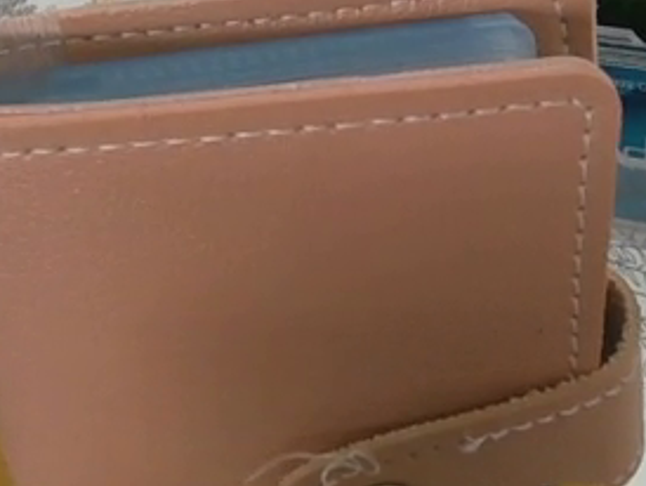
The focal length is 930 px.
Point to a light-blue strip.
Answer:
[244,71]

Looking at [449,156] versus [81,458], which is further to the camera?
[81,458]

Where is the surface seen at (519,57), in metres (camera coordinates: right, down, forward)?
(0.020, -0.019, 0.093)

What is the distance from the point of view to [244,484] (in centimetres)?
11.3

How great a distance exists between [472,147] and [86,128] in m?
0.035

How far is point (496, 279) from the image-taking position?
0.094m

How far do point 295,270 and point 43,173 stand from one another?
2.6cm

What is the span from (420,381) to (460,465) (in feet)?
0.040

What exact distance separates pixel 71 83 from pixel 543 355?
0.192 ft

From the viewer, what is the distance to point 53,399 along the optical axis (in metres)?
0.106

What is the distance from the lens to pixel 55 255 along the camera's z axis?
9.4 centimetres

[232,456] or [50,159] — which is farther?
[232,456]

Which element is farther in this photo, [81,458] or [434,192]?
[81,458]

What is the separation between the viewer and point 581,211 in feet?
0.293

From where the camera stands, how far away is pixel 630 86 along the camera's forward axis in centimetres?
26.1

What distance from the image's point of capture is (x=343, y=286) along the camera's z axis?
9.5 cm

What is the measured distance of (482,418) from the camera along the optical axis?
10.2 cm

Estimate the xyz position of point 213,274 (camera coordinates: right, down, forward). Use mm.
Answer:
(-11, 3, 95)
